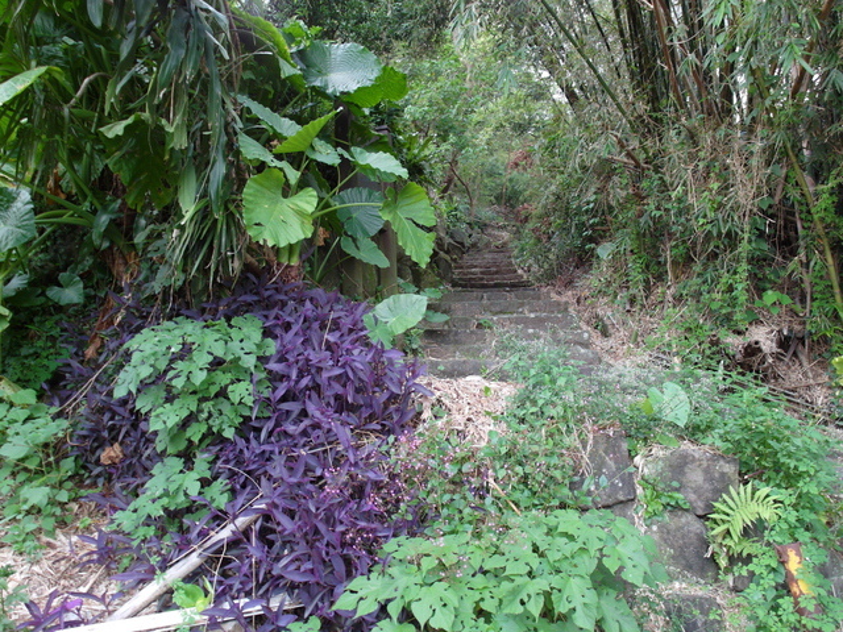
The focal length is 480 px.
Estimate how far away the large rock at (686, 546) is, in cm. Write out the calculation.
Endpoints: (668, 511), (706, 582)
Real span ~ 32.2 cm
Span in the image = sqrt((706 - 668)**2 + (582 - 511)**2) = 81 px
Distance from the camera = focal length * real span / span in the image = 480 * 32.2 / 81 = 190.8 cm
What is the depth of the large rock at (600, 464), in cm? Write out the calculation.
Endpoints: (604, 430), (604, 508)
Real span ~ 32.8 cm
Span in the image = 508 - 430 = 78 px
Distance from the camera = focal length * real span / span in the image = 480 * 32.8 / 78 = 201.8 cm
